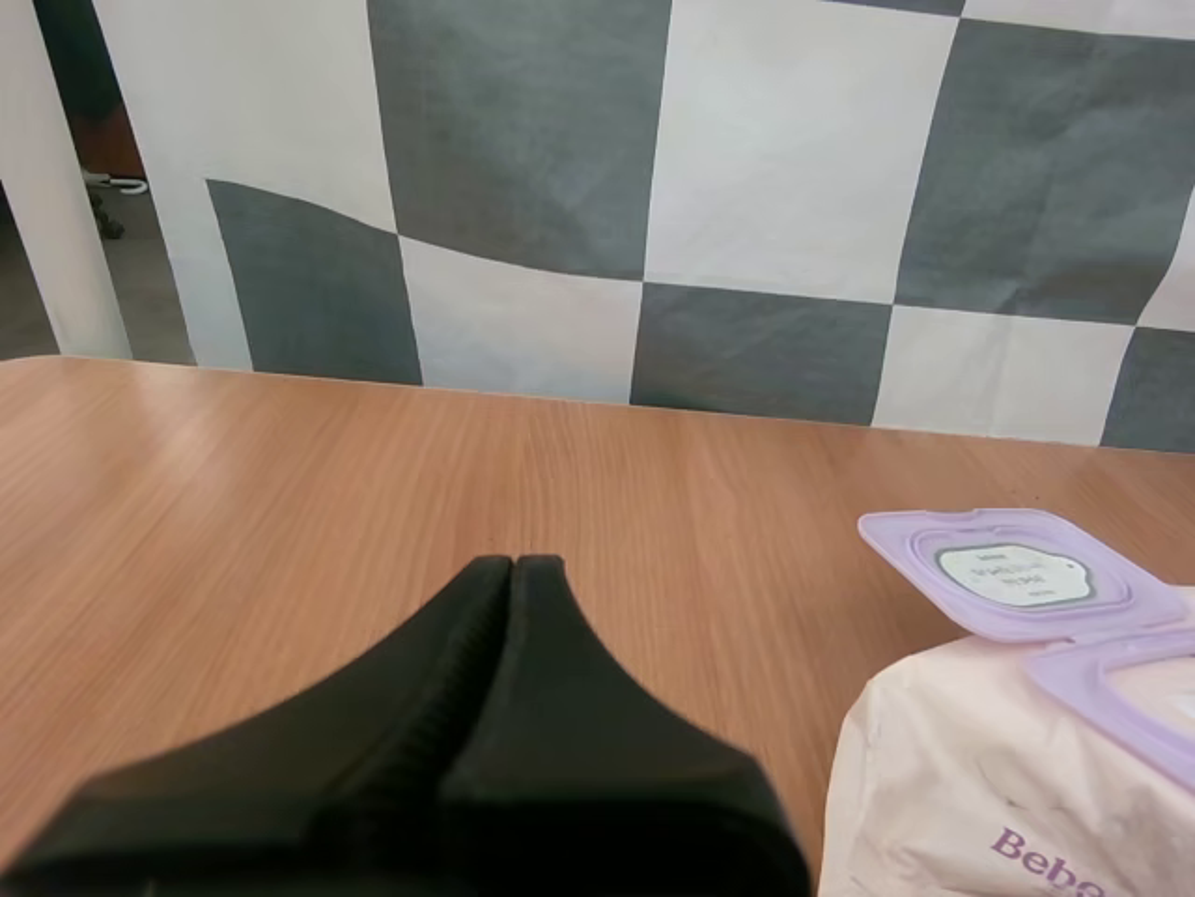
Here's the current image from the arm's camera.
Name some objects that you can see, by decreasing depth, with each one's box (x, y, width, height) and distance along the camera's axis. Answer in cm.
1. checkered banner: [97, 0, 1098, 452]; 43.1 cm
2. wet wipes package: [820, 508, 375, 389]; 17.7 cm

